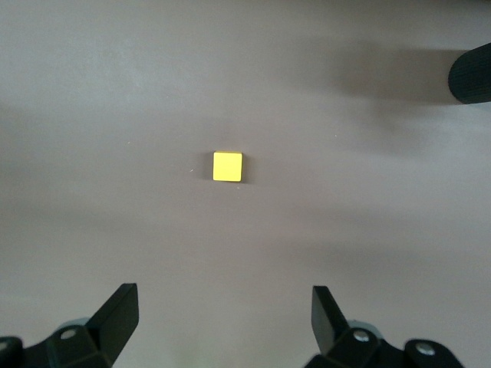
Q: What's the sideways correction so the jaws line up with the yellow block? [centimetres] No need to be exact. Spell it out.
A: Two centimetres left
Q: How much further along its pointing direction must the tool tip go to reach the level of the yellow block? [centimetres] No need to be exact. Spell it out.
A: Thirty-seven centimetres
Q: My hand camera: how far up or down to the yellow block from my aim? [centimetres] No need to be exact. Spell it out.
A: Six centimetres up
